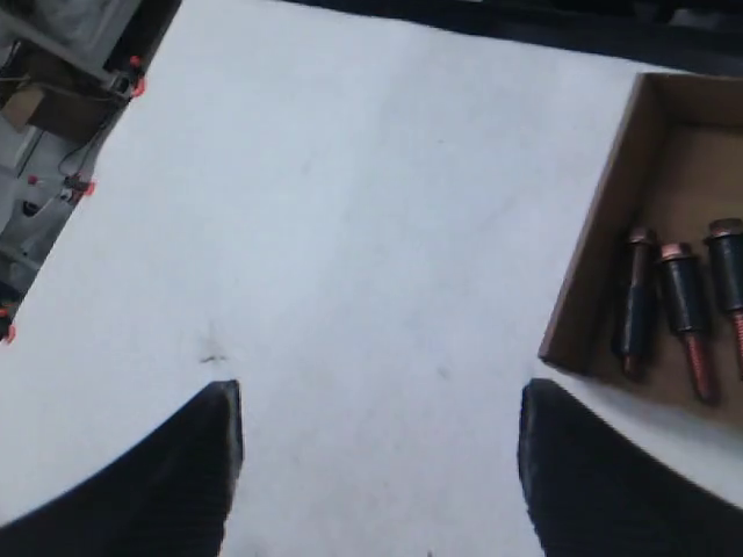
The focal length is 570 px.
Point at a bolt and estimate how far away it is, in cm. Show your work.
Location: (687, 308)
Endpoints: (673, 244), (706, 404)
Size in pixels = sqrt((706 - 673)^2 + (404 - 244)^2) = 163 px
Actual size: about 7.5 cm
Depth = focal length * actual size / size in pixels = 570 * 7.5 / 163 = 26.2 cm
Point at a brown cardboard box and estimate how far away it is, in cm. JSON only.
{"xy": [671, 179], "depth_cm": 29.4}
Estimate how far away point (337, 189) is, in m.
0.419
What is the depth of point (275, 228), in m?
0.443
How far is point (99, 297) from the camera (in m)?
0.544
